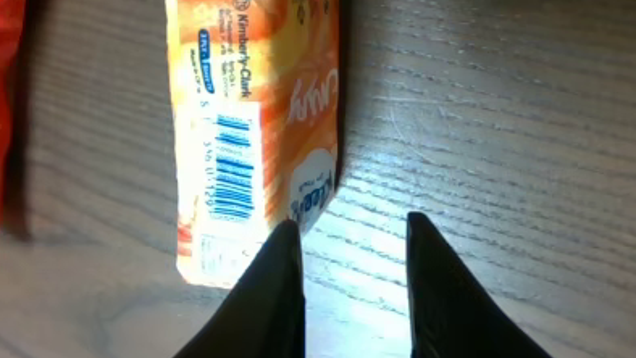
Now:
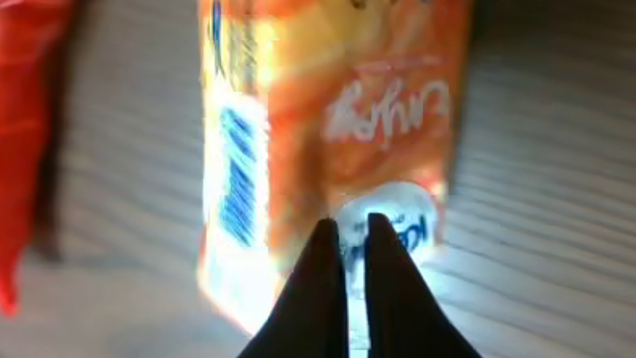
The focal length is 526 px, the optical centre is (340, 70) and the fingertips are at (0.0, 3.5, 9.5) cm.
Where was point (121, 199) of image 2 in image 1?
[78, 186]
